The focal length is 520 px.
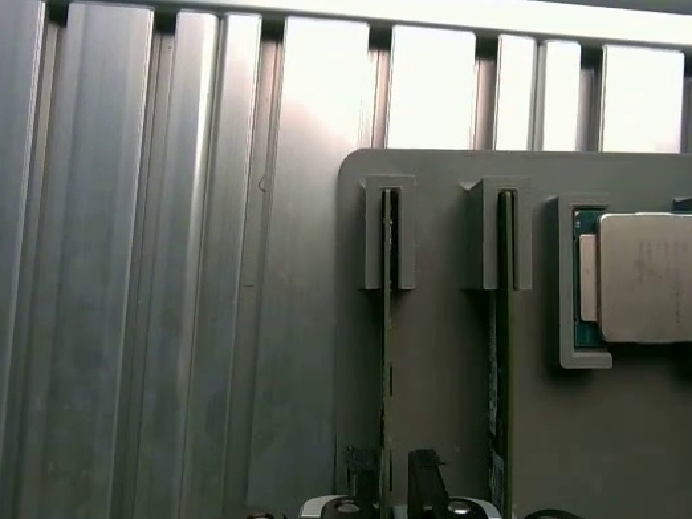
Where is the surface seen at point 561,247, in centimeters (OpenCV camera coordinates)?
(7.2, -0.4, 17.0)

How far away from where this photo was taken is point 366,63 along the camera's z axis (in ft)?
0.64

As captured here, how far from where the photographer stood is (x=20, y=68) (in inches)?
7.74

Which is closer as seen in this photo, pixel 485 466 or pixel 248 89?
pixel 485 466

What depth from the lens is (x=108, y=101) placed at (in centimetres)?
19.6

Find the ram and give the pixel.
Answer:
(386, 343)

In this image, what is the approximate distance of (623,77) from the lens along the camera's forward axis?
19.3 centimetres

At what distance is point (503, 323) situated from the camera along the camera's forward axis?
167 millimetres

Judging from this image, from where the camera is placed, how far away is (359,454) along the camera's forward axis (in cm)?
17.5

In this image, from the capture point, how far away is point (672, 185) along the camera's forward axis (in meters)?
0.18

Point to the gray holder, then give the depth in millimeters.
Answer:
[607, 455], 175 millimeters

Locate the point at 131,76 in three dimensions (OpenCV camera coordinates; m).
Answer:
(-0.079, -0.068, 0.197)

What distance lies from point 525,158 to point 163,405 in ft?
0.51

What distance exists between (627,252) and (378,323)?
8.5 centimetres

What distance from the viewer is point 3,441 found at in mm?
188

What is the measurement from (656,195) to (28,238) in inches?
8.93

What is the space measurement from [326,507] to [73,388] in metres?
0.12

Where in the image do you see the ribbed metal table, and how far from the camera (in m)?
(143, 276), 0.192 m

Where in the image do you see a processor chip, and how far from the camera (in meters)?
[654, 276], 0.165 meters

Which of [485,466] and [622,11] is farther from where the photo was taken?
[622,11]
